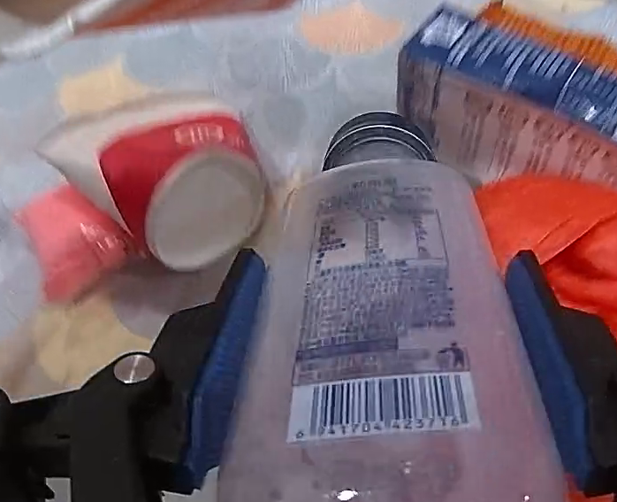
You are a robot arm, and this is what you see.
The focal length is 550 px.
What's farther from the viewpoint: the spot at (261, 246) or the spot at (372, 323)? spot at (261, 246)
Tell me which of the spot at (611, 322) and the spot at (587, 479) is more distant from the lens. spot at (611, 322)
Tell me how far into the scene the spot at (448, 29) sits, measured from the camera. [m] Leave out the unit. 0.189
How far apart, point to point, are the spot at (398, 220) and the spot at (372, 323)? [m] Leave out the unit. 0.033
The spot at (177, 279) is how far from the camera? [m] Leave out the unit. 0.216
Depth to the spot at (398, 220), please. [m] Leave out the unit. 0.122
